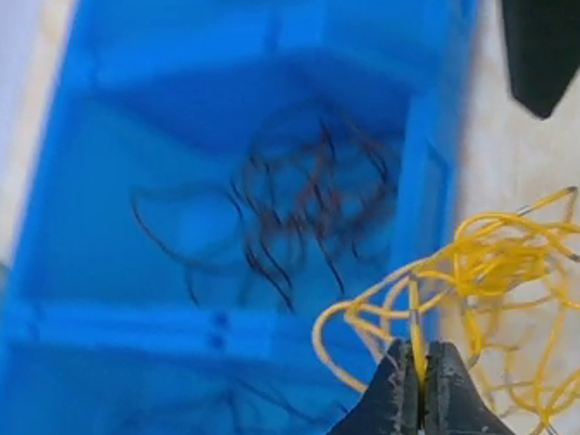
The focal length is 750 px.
<question>Determine whether pixel (121, 371) is located at a distance greater than 20 cm from the camera. Format: JSON</question>
<answer>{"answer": true}</answer>
<question>How far from the camera would you say pixel (221, 423) is (centimeters)? Format: JSON</question>
<answer>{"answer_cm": 47.2}</answer>
<question>Which is nearer to the camera, would you say: pixel (44, 68) or pixel (325, 100)? Format: JSON</question>
<answer>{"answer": "pixel (325, 100)"}</answer>
<question>How far off is pixel (273, 428) from whoever took this picture (centimeters)? Format: JSON</question>
<answer>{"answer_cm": 44.8}</answer>
<question>Of pixel (463, 185) and pixel (554, 49), which is a longer way from the camera? Format: JSON</question>
<answer>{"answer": "pixel (463, 185)"}</answer>
